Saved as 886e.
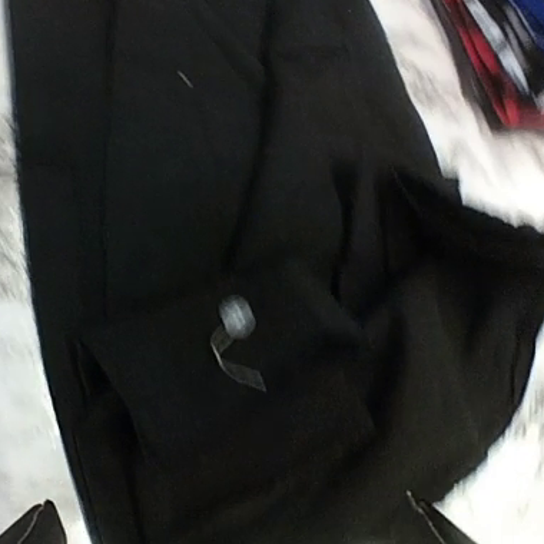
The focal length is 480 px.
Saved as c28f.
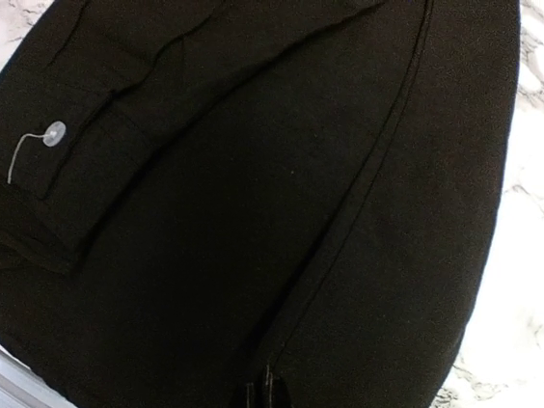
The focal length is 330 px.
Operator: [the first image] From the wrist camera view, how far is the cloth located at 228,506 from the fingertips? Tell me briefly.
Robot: My estimate: 10.4 centimeters.
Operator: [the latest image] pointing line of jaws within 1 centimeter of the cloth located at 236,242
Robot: no
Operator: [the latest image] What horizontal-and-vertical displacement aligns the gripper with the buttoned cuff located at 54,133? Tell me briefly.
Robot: That's 8.1 centimeters left and 7.1 centimeters up.
